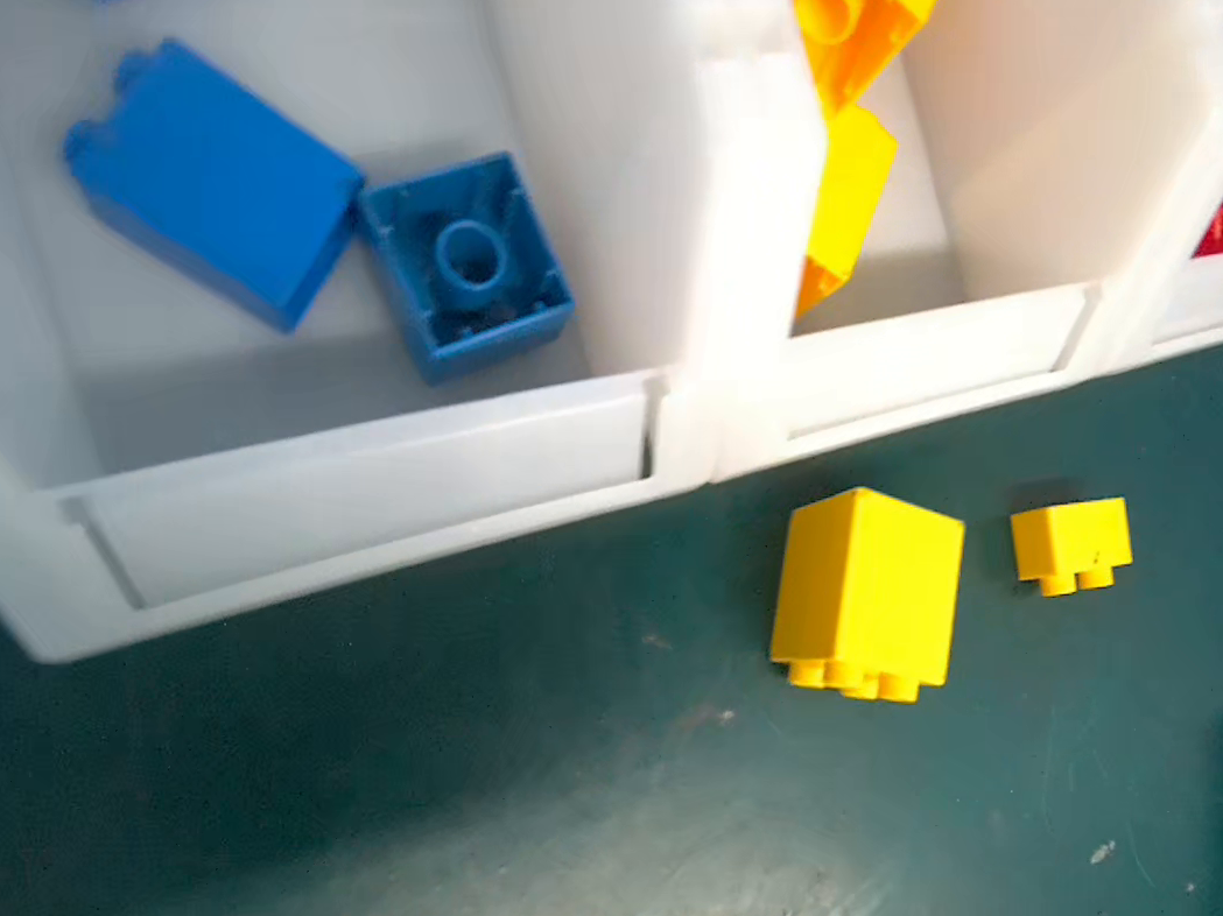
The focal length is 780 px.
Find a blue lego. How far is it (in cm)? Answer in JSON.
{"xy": [206, 178], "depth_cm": 14.3}
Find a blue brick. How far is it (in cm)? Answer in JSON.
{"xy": [471, 270], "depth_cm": 16.5}
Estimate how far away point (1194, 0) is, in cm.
16.3
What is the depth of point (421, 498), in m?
0.134
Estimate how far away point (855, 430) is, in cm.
17.5
